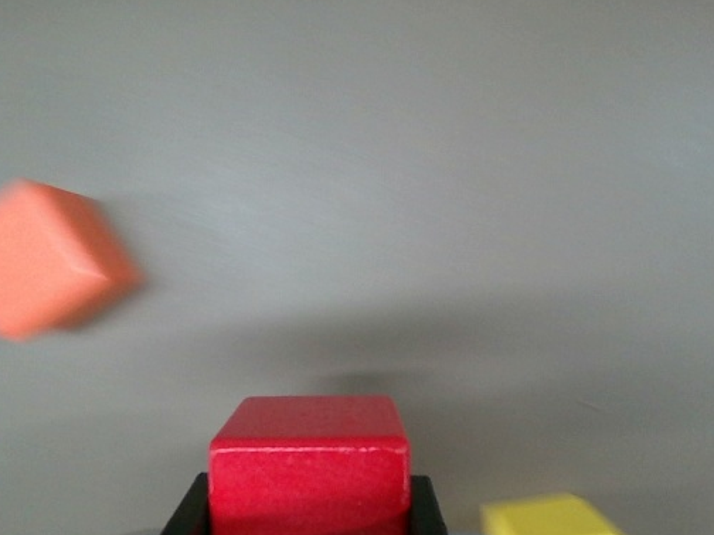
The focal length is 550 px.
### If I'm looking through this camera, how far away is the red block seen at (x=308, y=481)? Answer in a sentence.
The distance between the lens and the red block seen at (x=308, y=481) is 130 mm.

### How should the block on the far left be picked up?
Turn the gripper to line up with its flat sides, since it sits at an angle, then close gently.

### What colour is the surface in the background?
The surface is grey.

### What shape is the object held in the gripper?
It looks like a cube with slightly rounded edges.

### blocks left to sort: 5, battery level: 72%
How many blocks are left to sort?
5 blocks

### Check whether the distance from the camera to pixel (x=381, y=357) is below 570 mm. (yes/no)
yes

